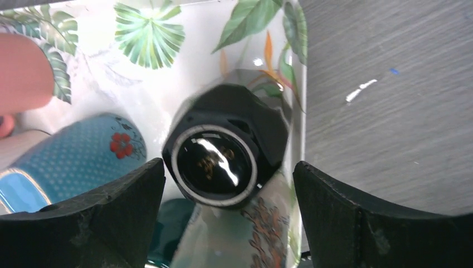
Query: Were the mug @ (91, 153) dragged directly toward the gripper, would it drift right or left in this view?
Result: right
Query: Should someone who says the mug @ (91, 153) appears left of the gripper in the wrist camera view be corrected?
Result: no
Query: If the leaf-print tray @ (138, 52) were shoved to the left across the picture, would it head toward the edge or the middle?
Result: the edge
